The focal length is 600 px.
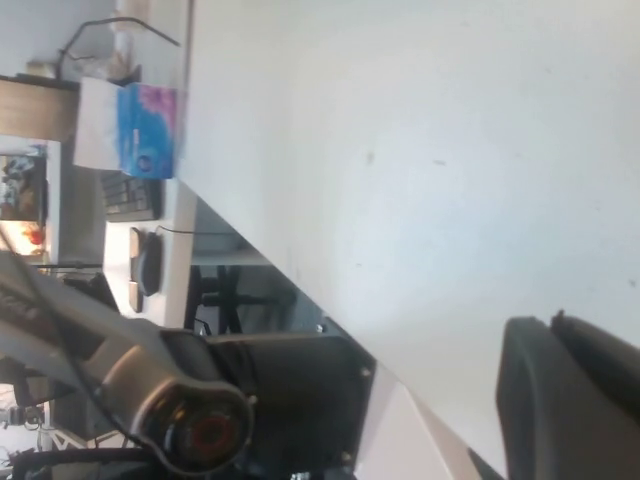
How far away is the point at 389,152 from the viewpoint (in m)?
0.397

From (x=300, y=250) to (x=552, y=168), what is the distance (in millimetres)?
269

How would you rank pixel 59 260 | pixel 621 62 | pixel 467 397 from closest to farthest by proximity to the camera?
pixel 621 62 → pixel 467 397 → pixel 59 260

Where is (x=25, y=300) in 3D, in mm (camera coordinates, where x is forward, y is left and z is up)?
(354, 167, -31)

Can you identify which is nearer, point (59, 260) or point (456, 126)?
point (456, 126)

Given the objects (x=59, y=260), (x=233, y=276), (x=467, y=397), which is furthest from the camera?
(x=59, y=260)

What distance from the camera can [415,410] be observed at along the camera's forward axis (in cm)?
38.0

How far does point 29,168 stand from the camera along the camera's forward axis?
3.150 metres

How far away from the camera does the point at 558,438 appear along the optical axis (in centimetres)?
7.3

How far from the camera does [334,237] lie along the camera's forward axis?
464 millimetres

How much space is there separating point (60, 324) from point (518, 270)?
25.6 cm

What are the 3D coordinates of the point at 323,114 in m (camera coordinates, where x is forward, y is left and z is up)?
(0.478, -0.009, 0.105)

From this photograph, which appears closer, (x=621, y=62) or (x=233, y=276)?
(x=621, y=62)

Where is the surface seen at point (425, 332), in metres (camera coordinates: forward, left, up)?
(0.368, -0.069, -0.052)

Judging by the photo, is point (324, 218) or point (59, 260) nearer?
point (324, 218)

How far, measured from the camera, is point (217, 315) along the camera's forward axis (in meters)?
2.439

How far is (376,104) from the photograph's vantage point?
1.346ft

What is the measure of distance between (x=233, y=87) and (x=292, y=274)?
245mm

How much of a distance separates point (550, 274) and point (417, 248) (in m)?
0.101

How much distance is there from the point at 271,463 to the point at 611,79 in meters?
0.301

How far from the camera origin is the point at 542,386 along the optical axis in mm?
88

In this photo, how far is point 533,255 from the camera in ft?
0.961

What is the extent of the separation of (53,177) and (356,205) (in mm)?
2855
